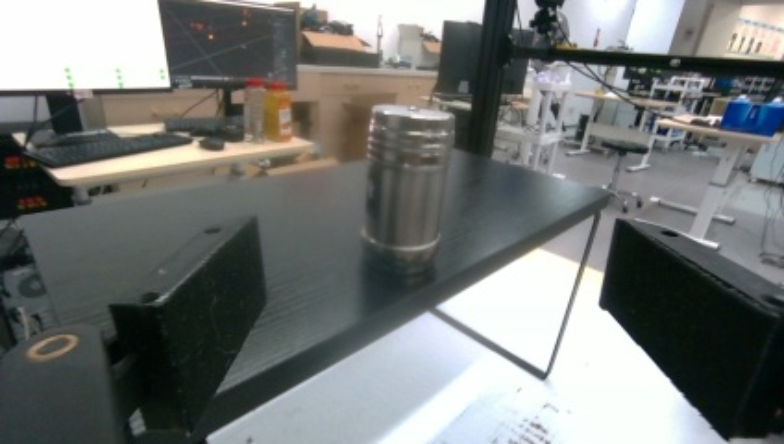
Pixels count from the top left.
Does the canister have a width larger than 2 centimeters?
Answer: yes
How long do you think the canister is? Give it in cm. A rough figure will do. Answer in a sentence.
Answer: Lengthwise, the canister comes in at around 8 centimeters.
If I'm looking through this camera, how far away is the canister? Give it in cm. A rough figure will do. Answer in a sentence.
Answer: Relative to the camera, the canister sits at a depth of 19 centimeters.
